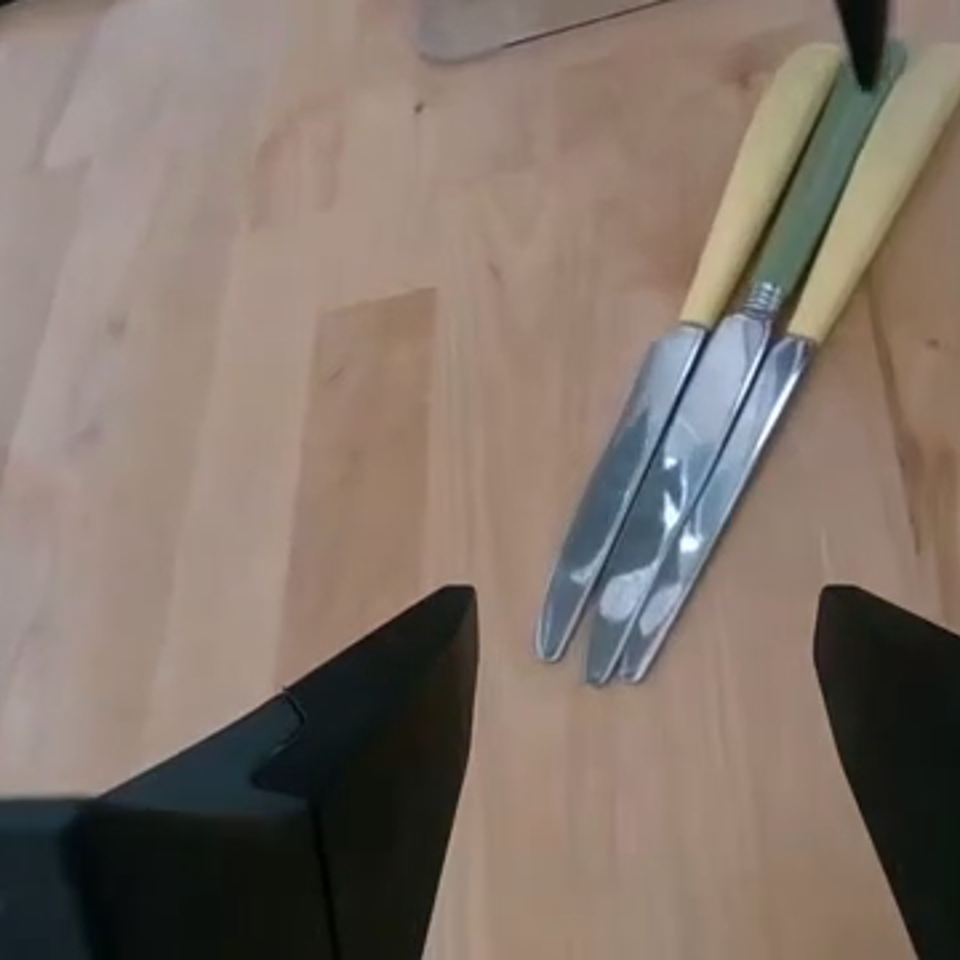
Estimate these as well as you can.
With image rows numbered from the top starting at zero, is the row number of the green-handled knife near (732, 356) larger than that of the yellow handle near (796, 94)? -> yes
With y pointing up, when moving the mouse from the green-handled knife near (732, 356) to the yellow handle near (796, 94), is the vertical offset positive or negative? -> positive
